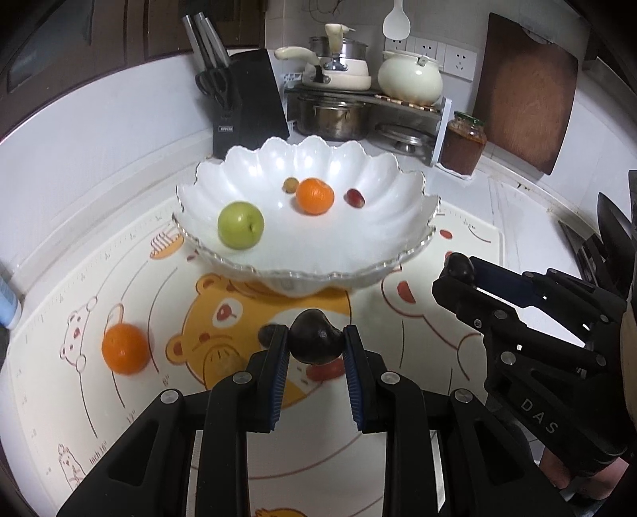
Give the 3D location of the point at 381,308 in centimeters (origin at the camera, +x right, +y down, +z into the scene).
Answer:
(6.2, 3.6, 22.0)

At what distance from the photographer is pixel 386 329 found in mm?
205

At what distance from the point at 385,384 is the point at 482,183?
60.8 centimetres

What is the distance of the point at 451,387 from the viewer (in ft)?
0.54

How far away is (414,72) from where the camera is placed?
1.210ft

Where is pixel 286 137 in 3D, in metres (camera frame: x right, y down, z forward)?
(-0.068, -0.316, 0.517)

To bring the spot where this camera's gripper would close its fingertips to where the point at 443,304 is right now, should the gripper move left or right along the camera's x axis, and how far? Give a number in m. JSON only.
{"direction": "right", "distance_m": 0.076}

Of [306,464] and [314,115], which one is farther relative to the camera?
[314,115]

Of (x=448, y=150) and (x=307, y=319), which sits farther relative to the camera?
(x=448, y=150)

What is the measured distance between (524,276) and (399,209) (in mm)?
195

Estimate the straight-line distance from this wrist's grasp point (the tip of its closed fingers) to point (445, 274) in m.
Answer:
0.08

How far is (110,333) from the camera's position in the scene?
0.473 feet

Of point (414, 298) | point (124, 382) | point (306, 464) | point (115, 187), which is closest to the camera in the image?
point (306, 464)

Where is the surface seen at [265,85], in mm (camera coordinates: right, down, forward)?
(-97, -362, 373)

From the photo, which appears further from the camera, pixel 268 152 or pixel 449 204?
pixel 449 204

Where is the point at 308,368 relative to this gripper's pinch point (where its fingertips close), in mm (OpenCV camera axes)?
(-5, 42, 48)

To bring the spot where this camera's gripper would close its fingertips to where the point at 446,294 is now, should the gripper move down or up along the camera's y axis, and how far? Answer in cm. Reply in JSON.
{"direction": "up", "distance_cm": 2.1}

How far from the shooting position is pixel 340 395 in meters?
0.17

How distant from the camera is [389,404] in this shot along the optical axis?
0.07 metres

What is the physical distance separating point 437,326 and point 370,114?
22.61 inches

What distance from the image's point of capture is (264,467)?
0.12 m

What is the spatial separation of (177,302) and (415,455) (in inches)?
9.20

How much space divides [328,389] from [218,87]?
1.565ft

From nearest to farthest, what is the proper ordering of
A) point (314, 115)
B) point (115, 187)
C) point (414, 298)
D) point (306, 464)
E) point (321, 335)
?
point (321, 335) < point (306, 464) < point (414, 298) < point (115, 187) < point (314, 115)

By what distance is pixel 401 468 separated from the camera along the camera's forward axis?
0.04 metres

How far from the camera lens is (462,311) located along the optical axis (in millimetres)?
110

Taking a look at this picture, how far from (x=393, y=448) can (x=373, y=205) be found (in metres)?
0.30
